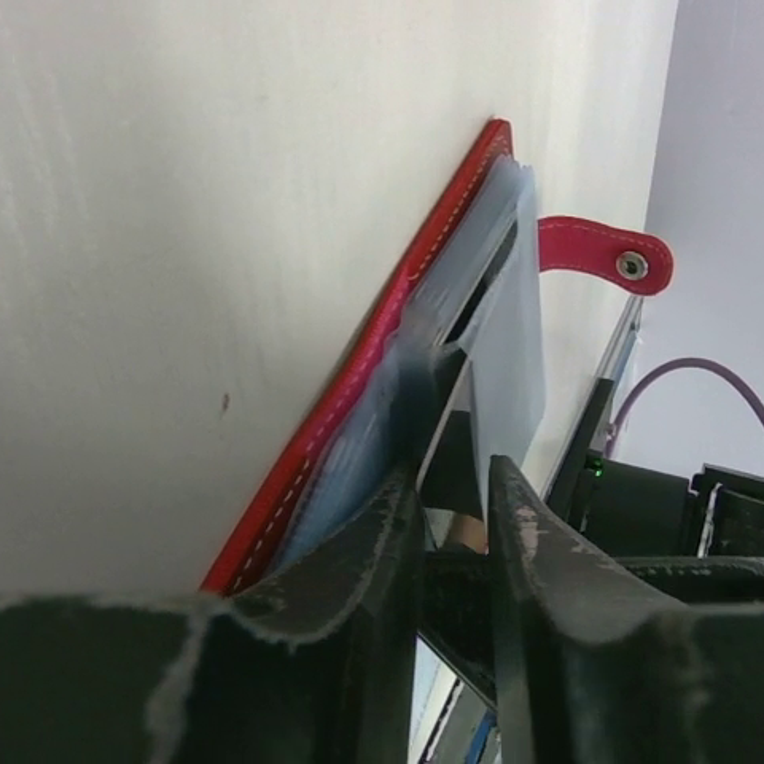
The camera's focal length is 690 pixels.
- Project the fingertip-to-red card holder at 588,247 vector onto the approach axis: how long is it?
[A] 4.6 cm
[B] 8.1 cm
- [B]
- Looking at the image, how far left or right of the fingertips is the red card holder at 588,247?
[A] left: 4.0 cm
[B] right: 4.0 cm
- [B]
